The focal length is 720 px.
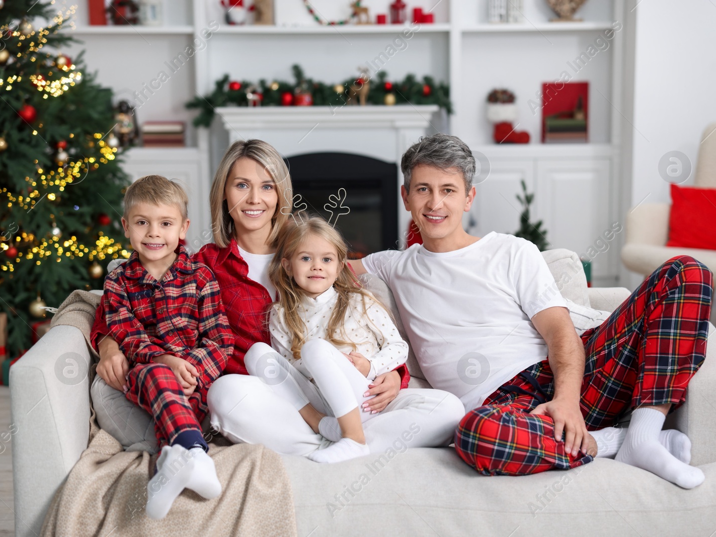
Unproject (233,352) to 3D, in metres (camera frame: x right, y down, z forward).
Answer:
(-0.30, 0.20, 1.76)

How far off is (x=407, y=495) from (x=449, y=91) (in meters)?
3.31

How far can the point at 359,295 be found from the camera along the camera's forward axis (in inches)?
70.6

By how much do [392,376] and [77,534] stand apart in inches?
29.0

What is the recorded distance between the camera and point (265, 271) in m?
1.83

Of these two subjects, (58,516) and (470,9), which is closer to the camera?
(58,516)

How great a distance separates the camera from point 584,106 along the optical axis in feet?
14.7

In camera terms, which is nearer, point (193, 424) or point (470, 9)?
point (193, 424)

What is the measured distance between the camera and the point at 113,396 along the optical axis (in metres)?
1.65

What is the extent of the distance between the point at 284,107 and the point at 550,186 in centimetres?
167

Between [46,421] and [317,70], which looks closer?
[46,421]

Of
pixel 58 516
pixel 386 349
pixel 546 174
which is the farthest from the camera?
pixel 546 174

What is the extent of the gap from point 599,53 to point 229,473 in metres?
3.90

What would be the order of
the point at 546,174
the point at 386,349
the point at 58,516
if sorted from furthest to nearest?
the point at 546,174 > the point at 386,349 > the point at 58,516

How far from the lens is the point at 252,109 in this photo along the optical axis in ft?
13.7

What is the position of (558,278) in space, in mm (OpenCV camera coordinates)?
(540, 26, 1936)

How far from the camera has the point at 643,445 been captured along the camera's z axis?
1.47m

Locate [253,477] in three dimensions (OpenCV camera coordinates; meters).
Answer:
(-0.20, 0.41, 1.41)

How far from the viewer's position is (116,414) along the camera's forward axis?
1.64 m

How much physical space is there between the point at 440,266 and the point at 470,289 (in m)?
0.10

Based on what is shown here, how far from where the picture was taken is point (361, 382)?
1.62 meters

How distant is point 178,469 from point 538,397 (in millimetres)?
818

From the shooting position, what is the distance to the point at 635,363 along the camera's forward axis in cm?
160
